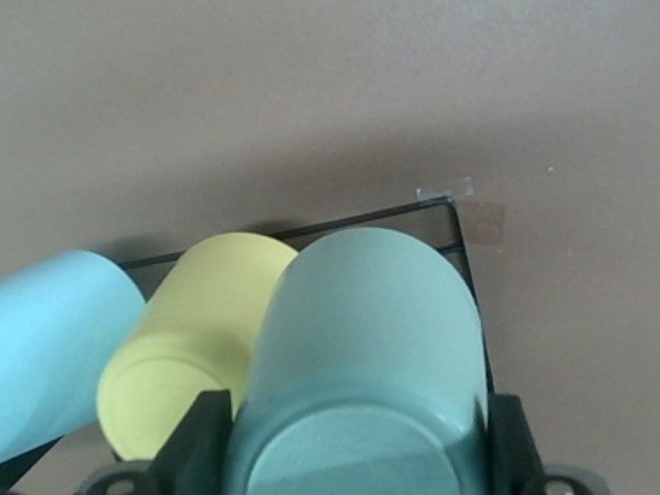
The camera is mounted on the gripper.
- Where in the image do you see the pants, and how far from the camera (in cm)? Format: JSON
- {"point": null, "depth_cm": null}
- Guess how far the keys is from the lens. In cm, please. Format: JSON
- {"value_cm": null}
